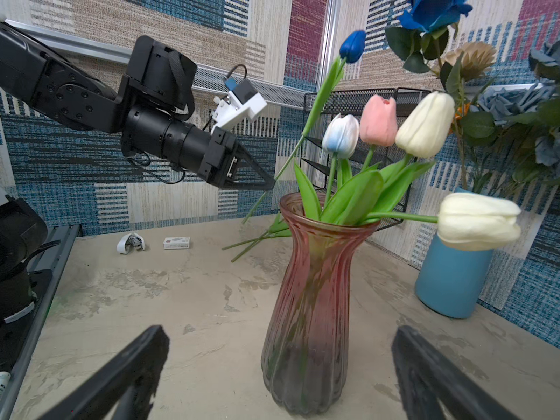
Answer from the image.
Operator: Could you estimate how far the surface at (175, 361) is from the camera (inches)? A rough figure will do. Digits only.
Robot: 12
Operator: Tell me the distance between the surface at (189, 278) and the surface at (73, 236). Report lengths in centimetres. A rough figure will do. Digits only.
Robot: 34
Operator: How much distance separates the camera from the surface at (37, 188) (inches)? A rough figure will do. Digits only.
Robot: 22
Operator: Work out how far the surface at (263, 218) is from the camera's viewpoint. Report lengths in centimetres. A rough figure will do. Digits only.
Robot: 80
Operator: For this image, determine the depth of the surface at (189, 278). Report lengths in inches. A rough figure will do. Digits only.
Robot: 18
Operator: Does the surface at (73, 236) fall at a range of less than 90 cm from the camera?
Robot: Yes
